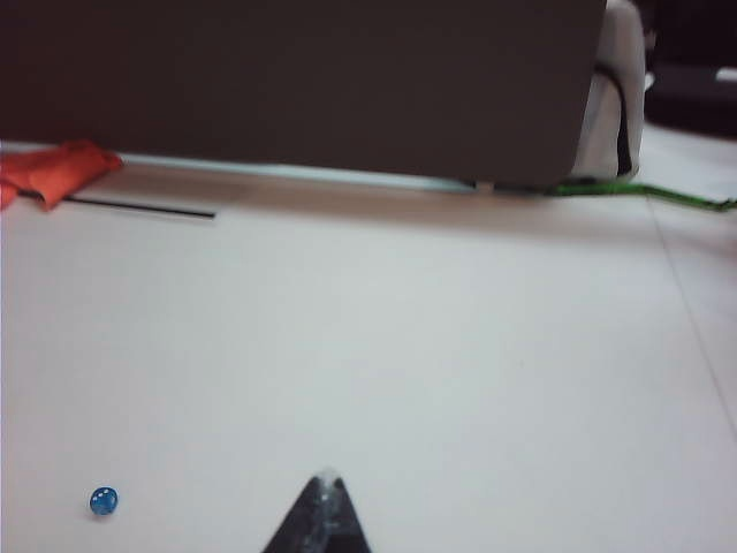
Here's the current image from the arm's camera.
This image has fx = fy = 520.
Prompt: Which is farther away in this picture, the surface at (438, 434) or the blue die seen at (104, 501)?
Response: the surface at (438, 434)

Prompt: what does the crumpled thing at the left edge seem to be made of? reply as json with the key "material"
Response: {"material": "fabric"}

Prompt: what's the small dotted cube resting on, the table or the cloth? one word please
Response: table

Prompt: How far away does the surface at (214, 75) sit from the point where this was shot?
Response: about 669mm

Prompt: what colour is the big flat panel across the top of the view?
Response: dark brownish grey

